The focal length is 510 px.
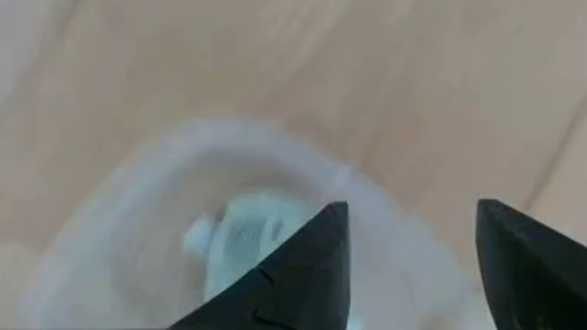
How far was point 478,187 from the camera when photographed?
202 millimetres

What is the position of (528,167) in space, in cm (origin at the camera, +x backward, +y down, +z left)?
(-20.5, 0.1, -10.1)

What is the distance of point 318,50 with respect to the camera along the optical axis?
0.176 metres

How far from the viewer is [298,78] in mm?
177

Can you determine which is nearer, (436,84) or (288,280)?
(288,280)

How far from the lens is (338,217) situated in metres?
0.097

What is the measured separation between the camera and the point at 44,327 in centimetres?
17.8

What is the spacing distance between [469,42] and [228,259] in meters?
0.120

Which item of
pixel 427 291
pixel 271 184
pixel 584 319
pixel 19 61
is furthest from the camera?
pixel 427 291

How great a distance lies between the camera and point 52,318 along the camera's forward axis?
6.99 inches

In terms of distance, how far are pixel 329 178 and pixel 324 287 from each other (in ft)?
0.377

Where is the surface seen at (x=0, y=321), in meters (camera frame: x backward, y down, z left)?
(-0.175, 0.048, 0.090)

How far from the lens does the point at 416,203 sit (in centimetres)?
19.8

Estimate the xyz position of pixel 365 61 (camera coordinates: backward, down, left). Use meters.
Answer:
(-0.181, -0.038, -0.026)

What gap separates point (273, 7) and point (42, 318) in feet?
0.413

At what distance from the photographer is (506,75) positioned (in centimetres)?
19.4

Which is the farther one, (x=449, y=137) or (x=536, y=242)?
(x=449, y=137)

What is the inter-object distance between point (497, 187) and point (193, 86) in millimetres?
128

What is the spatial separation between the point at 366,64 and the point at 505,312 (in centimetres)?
11.3

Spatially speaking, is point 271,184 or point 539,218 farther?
point 539,218

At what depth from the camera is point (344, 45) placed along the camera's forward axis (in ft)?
0.583

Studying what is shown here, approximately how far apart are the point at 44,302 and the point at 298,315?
14.1cm

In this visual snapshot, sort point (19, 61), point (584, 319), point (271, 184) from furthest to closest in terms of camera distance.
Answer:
point (271, 184) → point (19, 61) → point (584, 319)
